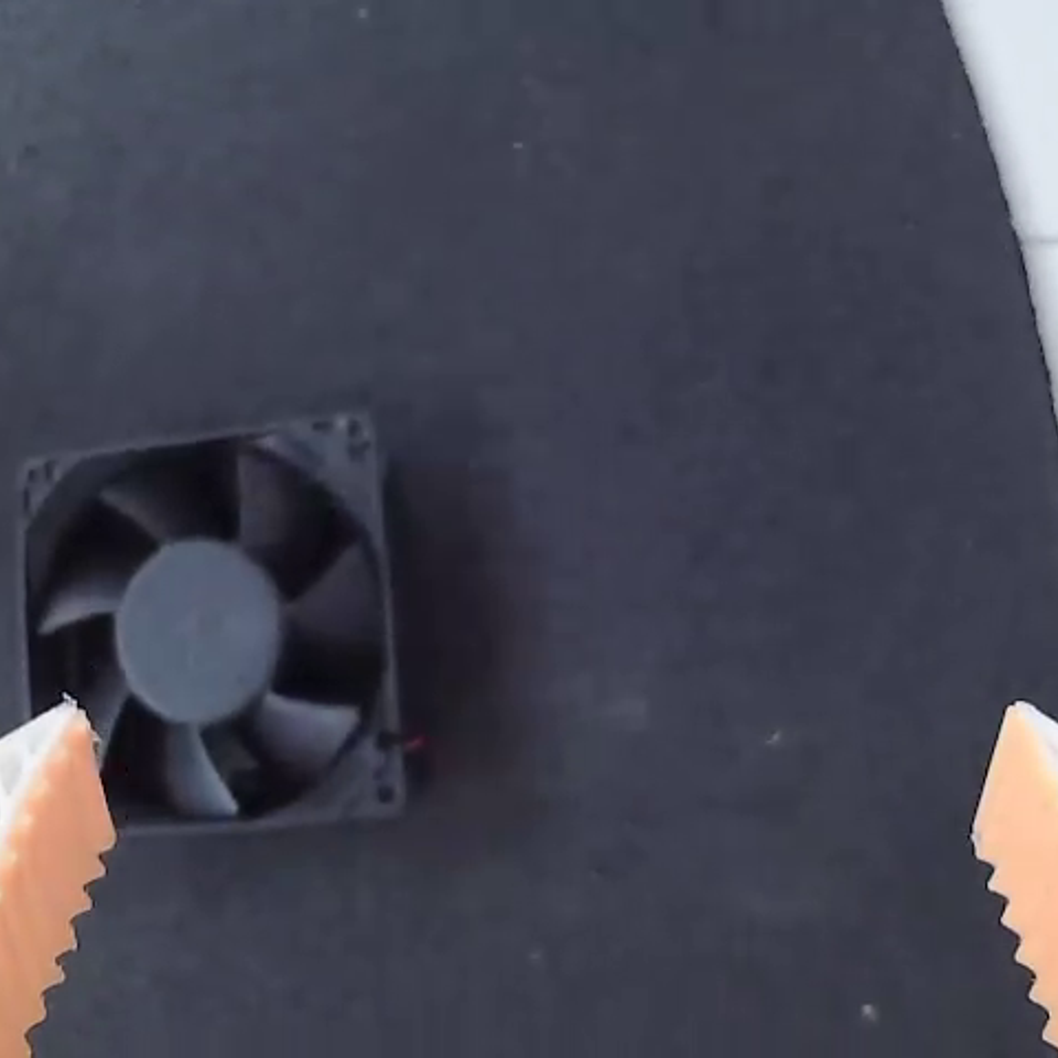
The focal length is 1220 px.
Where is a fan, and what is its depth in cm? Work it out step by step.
Pixel: (208, 574)
Edge pixels: (193, 443), (223, 819)
Apparent size = √((223 − 193)² + (819 − 443)²) = 377 px
True size ≈ 9.2 cm
Depth = focal length × true size / apparent size = 1220 × 9.2 / 377 = 29.8 cm
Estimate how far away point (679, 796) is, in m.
0.30
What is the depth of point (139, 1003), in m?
0.29
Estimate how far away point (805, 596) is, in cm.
31.5
